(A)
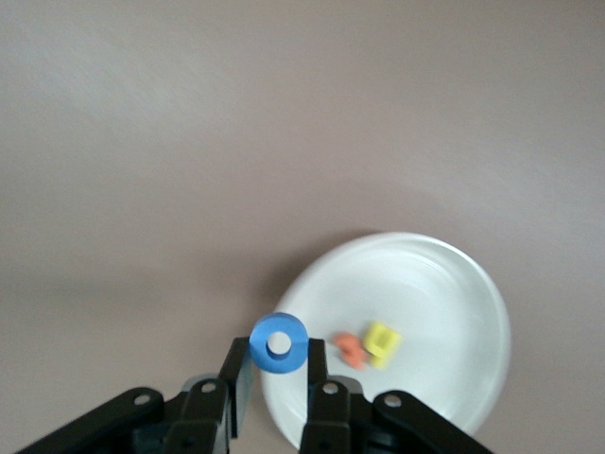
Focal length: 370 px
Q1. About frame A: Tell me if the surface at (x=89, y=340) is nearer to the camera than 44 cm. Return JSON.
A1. {"estimate": true}

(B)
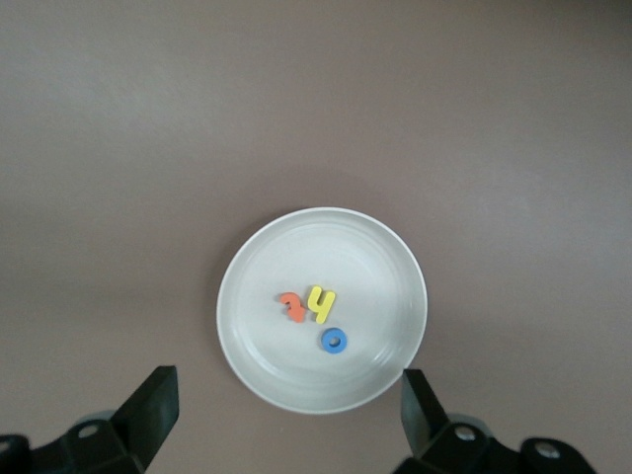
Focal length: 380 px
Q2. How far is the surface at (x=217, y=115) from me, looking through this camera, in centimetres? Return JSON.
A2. {"estimate_cm": 35.0}

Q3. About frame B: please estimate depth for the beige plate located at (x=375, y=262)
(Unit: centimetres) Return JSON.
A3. {"estimate_cm": 37.5}

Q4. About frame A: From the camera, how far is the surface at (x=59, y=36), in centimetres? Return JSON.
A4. {"estimate_cm": 23.7}

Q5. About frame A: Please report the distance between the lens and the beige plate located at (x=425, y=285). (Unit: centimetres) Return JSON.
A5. {"estimate_cm": 29.7}

